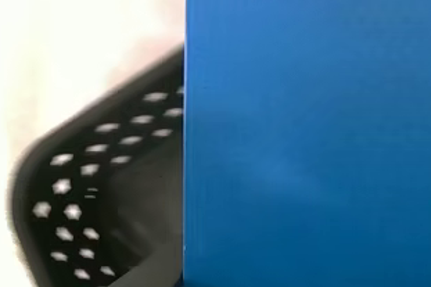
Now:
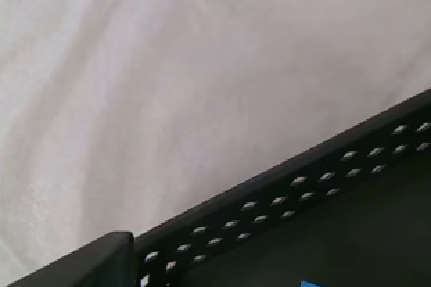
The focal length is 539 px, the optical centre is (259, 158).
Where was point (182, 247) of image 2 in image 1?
[95, 148]
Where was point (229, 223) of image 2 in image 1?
[140, 119]
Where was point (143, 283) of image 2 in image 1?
[62, 187]
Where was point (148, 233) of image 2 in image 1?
[51, 133]
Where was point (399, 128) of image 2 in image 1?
out of view
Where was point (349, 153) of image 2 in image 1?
hidden
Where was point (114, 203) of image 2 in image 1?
[34, 116]
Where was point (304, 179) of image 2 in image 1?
hidden
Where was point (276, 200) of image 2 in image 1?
hidden
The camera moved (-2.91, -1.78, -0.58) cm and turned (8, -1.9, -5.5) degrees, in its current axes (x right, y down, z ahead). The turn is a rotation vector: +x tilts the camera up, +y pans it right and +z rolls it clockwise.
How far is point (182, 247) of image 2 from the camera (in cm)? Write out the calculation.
Match in image 1: (95, 148)
Lens distortion: small
Without the rotation = (95, 148) rotated by (-8, 1.9, 5.5) degrees = (112, 208)
Parallax in x = 112 - 182 = -70 px
Pixels from centre = 112 - 259 = -147 px
Depth = (focal length * move right - pixels from centre * move ahead) / parallax = (539 * (-2.91) - (-147) * (-0.58)) / (-70) = (-1568.49 - 85.26) / (-70) = -1653.75 / (-70) = 23.6 cm
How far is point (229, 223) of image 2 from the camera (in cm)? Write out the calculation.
Match in image 1: (140, 119)
Lens distortion: small
Without the rotation = (140, 119) rotated by (-8, 1.9, 5.5) degrees = (159, 184)
Parallax in x = 159 - 229 = -70 px
Pixels from centre = 159 - 259 = -100 px
Depth = (focal length * move right - pixels from centre * move ahead) / parallax = (539 * (-2.91) - (-100) * (-0.58)) / (-70) = (-1568.49 - 58) / (-70) = -1626.49 / (-70) = 23.2 cm
